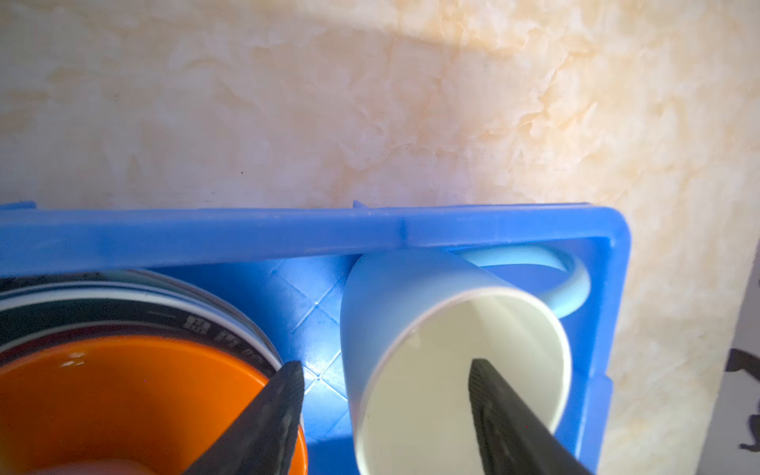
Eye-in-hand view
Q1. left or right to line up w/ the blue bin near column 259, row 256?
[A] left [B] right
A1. A

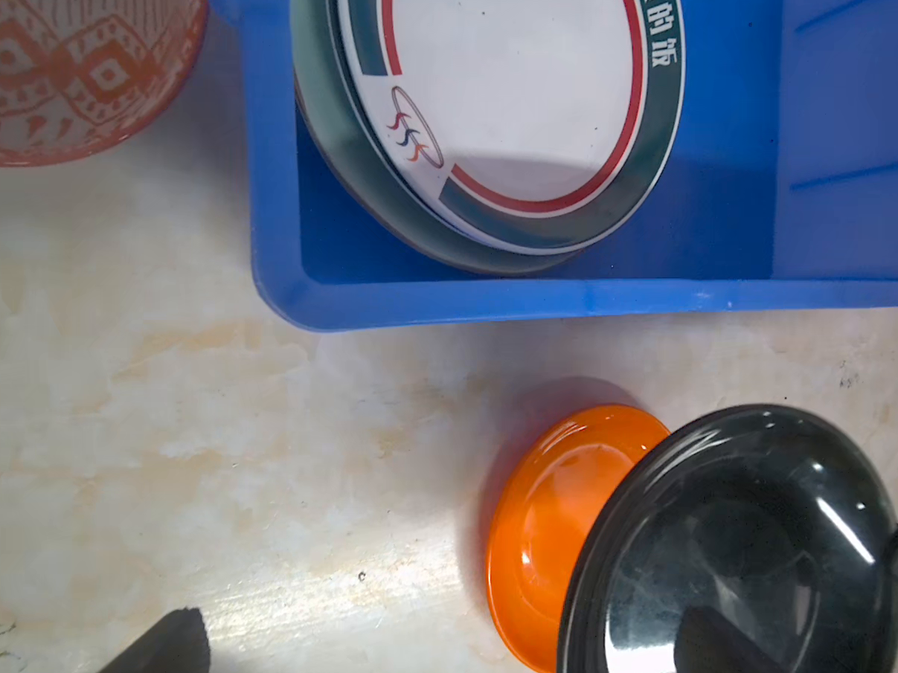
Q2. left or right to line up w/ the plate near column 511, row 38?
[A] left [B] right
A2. B

